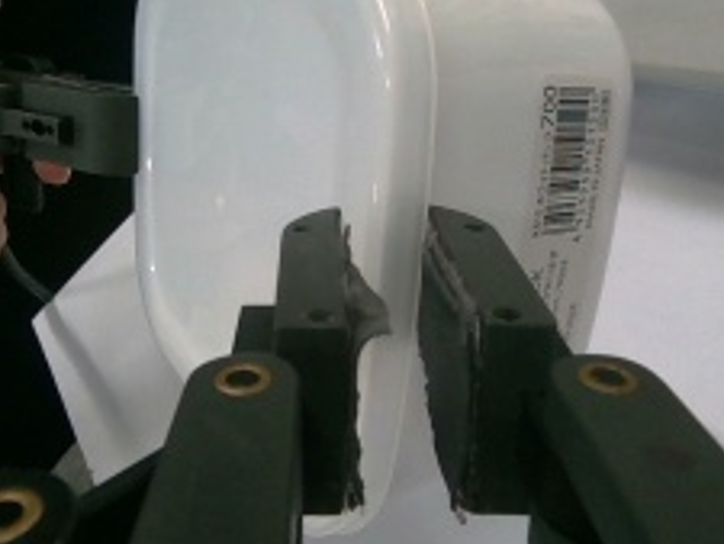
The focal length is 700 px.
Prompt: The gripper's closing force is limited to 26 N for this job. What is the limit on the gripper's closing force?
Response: 26 N

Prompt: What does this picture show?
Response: A dark two-jawed gripper is positioned around the rim of a white container with a barcode on its side, with another dark device at the left edge.

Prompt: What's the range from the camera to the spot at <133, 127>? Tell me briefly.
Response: It's roughly 20.5 cm from the lens.

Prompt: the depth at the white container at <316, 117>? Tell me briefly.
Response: It's about 12.8 cm away.

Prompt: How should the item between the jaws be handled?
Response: Grip its rim gently but firmly.

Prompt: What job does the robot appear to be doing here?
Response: It seems to be gripping or handling a container by its edge.

